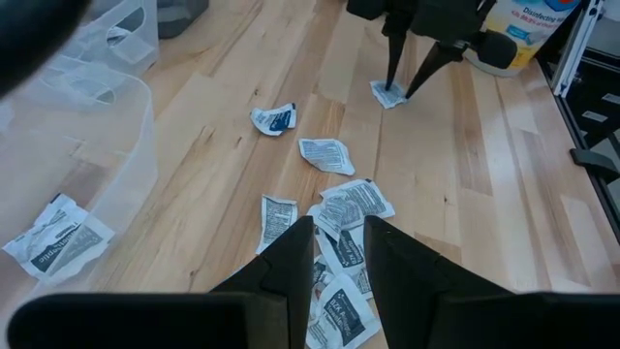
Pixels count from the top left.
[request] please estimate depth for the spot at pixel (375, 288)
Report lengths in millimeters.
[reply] The depth is 93mm.
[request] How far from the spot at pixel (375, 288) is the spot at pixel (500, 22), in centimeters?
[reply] The distance is about 49.1cm.
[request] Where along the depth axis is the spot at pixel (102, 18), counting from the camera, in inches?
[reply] Roughly 9.5in from the viewpoint.
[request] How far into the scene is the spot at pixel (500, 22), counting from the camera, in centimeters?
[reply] The depth is 43.6cm.
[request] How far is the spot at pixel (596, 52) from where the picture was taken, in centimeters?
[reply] It's about 55.5cm away.
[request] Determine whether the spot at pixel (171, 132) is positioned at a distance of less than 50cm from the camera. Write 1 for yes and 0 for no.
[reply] 1
